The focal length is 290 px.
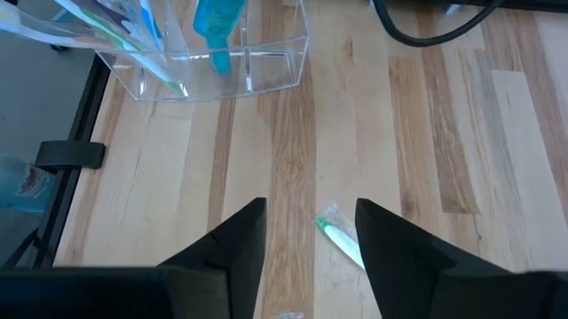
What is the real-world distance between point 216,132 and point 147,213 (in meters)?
0.10

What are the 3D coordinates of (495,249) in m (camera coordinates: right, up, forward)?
(0.209, -0.087, 0.281)

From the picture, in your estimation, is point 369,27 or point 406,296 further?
point 369,27

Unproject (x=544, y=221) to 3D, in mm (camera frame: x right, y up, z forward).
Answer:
(268, -63, 294)

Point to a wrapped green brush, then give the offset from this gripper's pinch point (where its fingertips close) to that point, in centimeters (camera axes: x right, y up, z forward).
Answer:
(342, 241), offset (4.4, -5.6, 15.8)

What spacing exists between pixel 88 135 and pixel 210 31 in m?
0.17

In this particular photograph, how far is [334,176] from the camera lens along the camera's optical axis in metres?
0.29

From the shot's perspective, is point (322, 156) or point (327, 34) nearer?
point (322, 156)

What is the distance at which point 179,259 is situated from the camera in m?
0.06

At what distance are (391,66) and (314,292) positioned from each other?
27.0 cm

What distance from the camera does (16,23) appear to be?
0.17 meters

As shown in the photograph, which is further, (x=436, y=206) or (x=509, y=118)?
(x=509, y=118)

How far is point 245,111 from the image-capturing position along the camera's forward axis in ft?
1.03

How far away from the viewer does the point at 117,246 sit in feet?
0.85

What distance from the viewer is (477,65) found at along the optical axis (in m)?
0.36

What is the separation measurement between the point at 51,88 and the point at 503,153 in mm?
498

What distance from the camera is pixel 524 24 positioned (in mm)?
384

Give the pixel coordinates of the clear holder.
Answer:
(223,66)

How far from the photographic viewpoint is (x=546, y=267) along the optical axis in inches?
10.97
